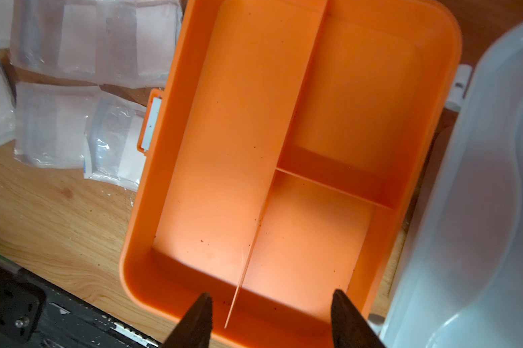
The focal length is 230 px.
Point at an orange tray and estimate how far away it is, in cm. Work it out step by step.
Location: (314, 68)
Opposite edges: (157, 120), (409, 201)
Span in pixels = √((409 - 157)² + (201 - 120)²) = 265 px
Actual span ≈ 16.2 cm
Distance = focal length · actual span / span in pixels = 230 · 16.2 / 265 = 14.1 cm
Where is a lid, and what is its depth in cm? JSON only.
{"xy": [495, 312], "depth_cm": 11.4}
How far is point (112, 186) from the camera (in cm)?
28.6
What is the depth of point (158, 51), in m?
0.269
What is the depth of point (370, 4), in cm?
13.6
